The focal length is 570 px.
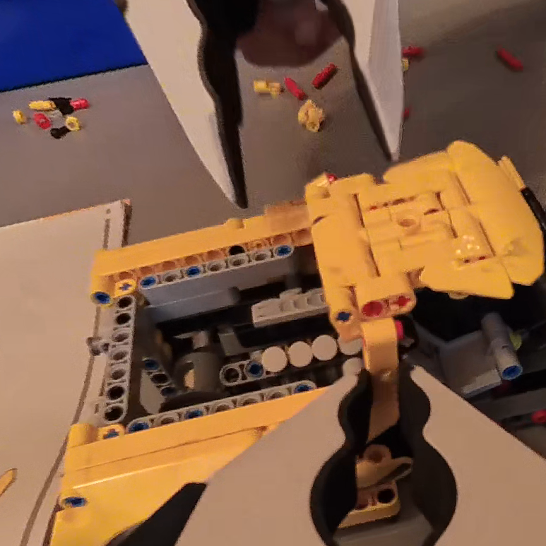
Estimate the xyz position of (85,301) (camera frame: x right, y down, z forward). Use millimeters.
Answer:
(-82, 18, 291)

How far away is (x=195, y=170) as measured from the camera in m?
0.357

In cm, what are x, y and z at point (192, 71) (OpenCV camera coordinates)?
(-2.0, -5.6, 20.2)

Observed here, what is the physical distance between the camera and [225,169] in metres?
0.198

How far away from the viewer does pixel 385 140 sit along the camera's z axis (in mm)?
189

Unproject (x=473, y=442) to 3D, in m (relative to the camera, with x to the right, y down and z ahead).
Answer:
(0.036, 0.030, 0.095)

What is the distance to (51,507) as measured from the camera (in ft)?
0.607

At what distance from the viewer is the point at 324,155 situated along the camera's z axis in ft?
1.110

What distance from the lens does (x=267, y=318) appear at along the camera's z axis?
18.7 cm

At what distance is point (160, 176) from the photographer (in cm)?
36.2

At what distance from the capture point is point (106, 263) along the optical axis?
0.226m

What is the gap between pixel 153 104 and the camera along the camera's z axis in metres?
0.432
